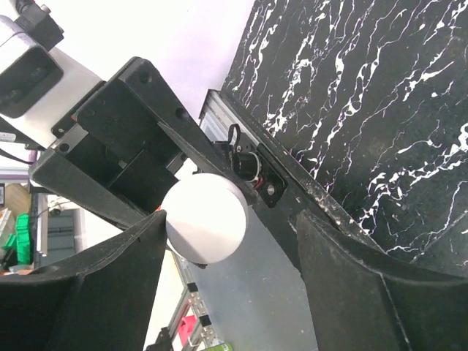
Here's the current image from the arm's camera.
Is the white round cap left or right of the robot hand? Left
